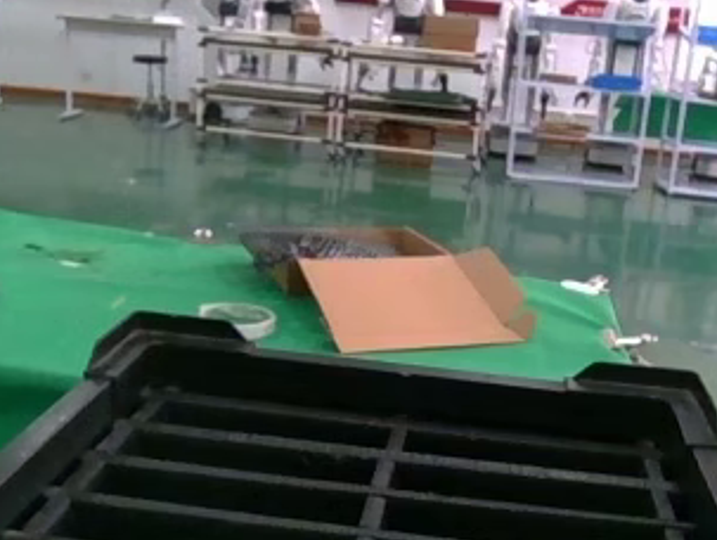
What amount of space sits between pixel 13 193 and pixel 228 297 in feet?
12.872

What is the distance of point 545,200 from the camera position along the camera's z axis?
5468mm

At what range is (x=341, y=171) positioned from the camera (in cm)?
565.3

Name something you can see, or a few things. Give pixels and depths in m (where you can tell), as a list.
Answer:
- open cardboard box (410, 292): 1.008 m
- black container (396, 375)
- tape roll (240, 323)

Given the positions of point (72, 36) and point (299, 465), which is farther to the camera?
point (72, 36)

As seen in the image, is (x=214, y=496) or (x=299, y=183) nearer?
(x=214, y=496)

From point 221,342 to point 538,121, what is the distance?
18.828 feet

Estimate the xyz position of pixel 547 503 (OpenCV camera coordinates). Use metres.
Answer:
(0.094, 0.116, 0.453)

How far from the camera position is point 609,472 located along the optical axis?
483mm

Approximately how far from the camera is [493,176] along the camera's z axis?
590.3cm

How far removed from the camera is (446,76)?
6035 mm

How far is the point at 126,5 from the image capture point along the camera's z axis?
662.4cm

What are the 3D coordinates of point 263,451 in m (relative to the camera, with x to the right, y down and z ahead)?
(-0.048, 0.094, 0.476)

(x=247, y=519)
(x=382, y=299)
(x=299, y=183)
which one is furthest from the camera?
(x=299, y=183)

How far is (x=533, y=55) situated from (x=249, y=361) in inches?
227.24

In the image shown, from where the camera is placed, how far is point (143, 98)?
6741 millimetres

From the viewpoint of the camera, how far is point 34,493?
41.1 cm

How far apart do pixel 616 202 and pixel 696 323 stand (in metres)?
2.047
